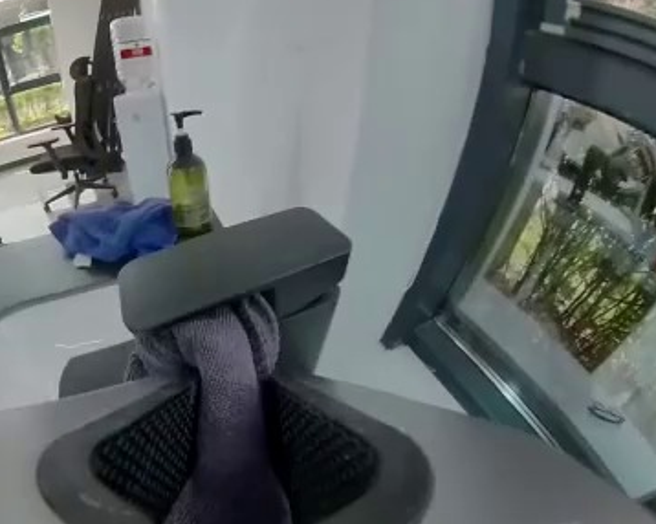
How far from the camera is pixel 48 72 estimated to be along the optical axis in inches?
71.96

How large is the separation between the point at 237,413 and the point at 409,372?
2.063 feet

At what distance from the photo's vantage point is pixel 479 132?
0.378 metres

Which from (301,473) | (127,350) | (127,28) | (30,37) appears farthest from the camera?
(30,37)

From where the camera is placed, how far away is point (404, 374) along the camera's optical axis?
0.639 meters

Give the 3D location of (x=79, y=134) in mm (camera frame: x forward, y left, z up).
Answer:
(1338, 1744, 939)

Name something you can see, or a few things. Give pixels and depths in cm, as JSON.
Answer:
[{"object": "grey-purple cloth", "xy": [226, 471], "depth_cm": 9.0}]

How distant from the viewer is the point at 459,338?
684mm

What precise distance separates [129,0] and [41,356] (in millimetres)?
2715

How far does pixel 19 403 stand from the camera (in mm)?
154

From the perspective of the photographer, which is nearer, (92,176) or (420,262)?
(420,262)

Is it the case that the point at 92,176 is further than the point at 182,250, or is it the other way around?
the point at 92,176

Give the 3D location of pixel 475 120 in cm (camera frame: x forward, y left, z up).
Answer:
(36.5, -21.8, 19.0)

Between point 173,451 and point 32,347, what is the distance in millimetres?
316

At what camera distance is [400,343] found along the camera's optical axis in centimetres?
68.7

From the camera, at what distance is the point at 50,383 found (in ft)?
0.604

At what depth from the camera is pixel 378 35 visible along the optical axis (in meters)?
0.209

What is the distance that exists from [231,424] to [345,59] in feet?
0.975
